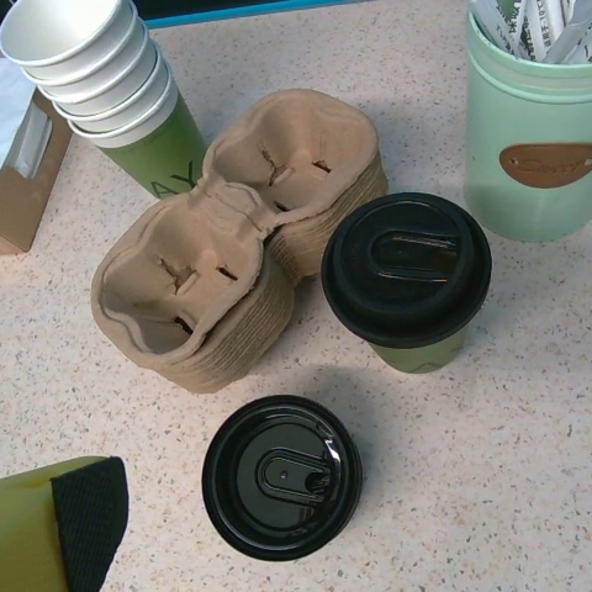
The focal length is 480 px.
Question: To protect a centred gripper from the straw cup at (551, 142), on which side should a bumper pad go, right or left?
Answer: Right

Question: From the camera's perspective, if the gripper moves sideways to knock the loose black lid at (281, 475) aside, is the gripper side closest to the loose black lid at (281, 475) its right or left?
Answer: Left

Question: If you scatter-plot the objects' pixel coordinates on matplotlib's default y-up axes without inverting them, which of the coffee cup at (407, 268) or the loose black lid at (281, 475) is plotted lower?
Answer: The coffee cup

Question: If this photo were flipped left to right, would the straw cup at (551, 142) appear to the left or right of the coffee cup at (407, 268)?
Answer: Left

